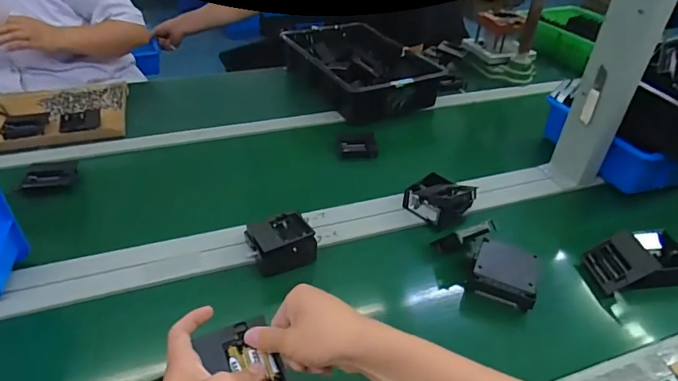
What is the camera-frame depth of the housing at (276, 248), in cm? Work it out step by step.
Opposite edges: (253, 250), (314, 231)
Actual span across the line of sight ≈ 9.6 cm
Span in pixels = √((314 − 253)² + (250 − 231)²) = 64 px
Focal length ≈ 450 px
Depth = focal length × actual span / span in pixels = 450 × 9.6 / 64 = 67.5 cm
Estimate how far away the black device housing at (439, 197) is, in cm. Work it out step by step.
Opposite edges: (405, 189), (467, 210)
Actual span across the line of sight ≈ 11.2 cm
Span in pixels = √((467 − 405)² + (210 − 189)²) = 65 px
Depth = focal length × actual span / span in pixels = 450 × 11.2 / 65 = 77.5 cm
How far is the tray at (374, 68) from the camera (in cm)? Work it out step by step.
Opposite edges: (283, 31), (423, 109)
Actual span across the line of sight ≈ 42.4 cm
Span in pixels = √((423 − 283)² + (109 − 31)²) = 160 px
Depth = focal length × actual span / span in pixels = 450 × 42.4 / 160 = 119.2 cm
